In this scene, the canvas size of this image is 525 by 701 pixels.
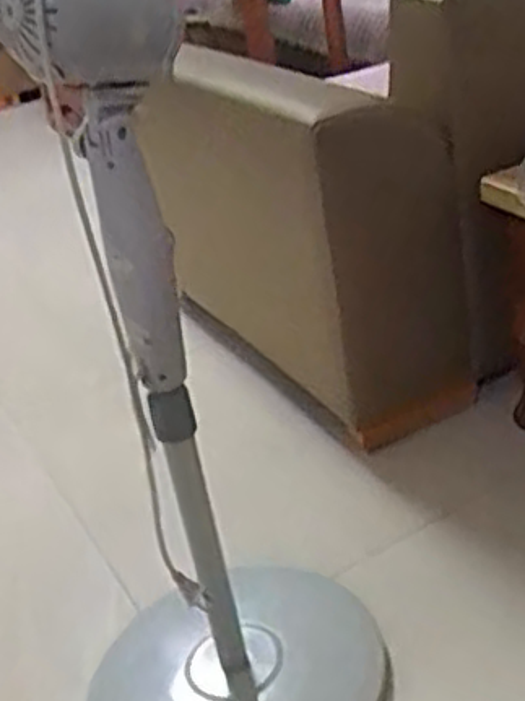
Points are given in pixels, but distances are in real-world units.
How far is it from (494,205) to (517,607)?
62.4 centimetres

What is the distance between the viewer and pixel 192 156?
1.820m

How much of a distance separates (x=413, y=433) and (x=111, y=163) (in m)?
1.177

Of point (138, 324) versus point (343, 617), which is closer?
point (138, 324)

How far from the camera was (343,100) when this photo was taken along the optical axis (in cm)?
150.8

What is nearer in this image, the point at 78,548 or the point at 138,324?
the point at 138,324

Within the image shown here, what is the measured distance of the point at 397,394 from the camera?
6.611 feet

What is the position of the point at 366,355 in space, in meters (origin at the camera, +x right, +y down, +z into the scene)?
(0.224, 0.010, 2.051)

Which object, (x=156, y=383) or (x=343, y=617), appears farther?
(x=343, y=617)

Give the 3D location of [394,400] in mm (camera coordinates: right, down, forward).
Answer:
(280, 106, 2023)

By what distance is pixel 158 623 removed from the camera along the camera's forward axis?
4.702 feet

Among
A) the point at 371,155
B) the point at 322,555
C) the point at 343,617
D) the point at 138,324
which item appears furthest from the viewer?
the point at 371,155

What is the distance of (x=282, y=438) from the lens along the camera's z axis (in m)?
1.809

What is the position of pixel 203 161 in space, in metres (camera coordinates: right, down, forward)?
(-0.108, -0.351, 1.788)

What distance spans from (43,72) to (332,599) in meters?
0.895

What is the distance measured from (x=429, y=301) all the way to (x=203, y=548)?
83.2 cm

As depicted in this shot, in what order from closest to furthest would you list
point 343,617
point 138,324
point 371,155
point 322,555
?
point 138,324 → point 343,617 → point 322,555 → point 371,155

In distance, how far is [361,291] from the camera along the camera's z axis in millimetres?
1999

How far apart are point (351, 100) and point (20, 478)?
941mm

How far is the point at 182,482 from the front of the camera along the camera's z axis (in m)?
1.152

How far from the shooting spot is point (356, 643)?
1.355m

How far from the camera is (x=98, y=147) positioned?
3.029 ft
